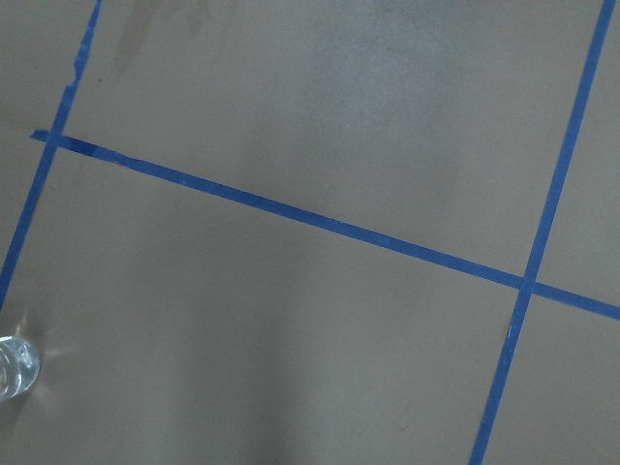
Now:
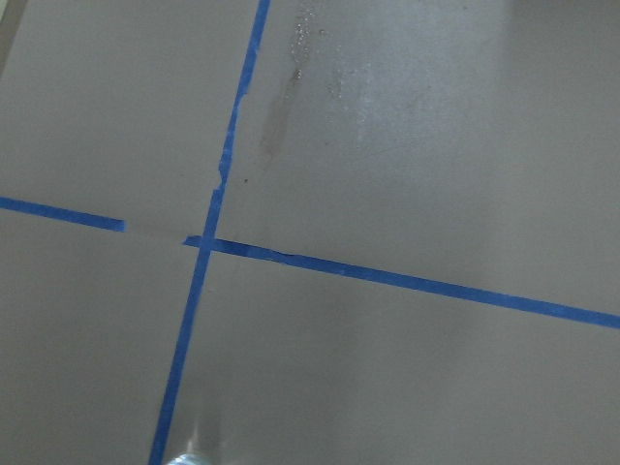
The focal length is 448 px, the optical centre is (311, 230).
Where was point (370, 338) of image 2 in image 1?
[203, 248]
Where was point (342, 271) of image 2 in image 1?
[184, 181]
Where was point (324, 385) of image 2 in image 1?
[152, 287]
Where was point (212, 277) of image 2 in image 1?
[56, 173]
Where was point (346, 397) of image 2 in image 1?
[172, 300]
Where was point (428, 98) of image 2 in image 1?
[294, 17]
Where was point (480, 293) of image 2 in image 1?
[314, 216]
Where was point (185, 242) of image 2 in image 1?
[32, 136]
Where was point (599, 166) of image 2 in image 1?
[449, 106]
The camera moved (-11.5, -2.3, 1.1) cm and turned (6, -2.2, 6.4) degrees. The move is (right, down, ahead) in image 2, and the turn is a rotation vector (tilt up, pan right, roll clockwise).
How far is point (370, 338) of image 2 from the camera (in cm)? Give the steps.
Match in image 1: (203, 248)
Lens distortion: small
Corrected for the turn = (203, 248) rotated by (-6, 2.2, -6.4) degrees = (225, 306)
Disparity in x = 225 - 370 = -145 px
Pixels from centre = 225 - 311 = -86 px
Depth = (focal length * move right - pixels from centre * move ahead) / disparity = (448 * (-11.5) - (-86) * 1.1) / (-145) = (-5152 - (-94.6)) / (-145) = -5057.4 / (-145) = 34.9 cm
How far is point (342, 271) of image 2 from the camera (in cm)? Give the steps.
Match in image 1: (184, 181)
Lens distortion: small
Corrected for the turn = (184, 181) rotated by (-6, 2.2, -6.4) degrees = (201, 242)
Disparity in x = 201 - 342 = -141 px
Pixels from centre = 201 - 311 = -110 px
Depth = (focal length * move right - pixels from centre * move ahead) / disparity = (448 * (-11.5) - (-110) * 1.1) / (-141) = (-5152 - (-121)) / (-141) = -5031 / (-141) = 35.7 cm
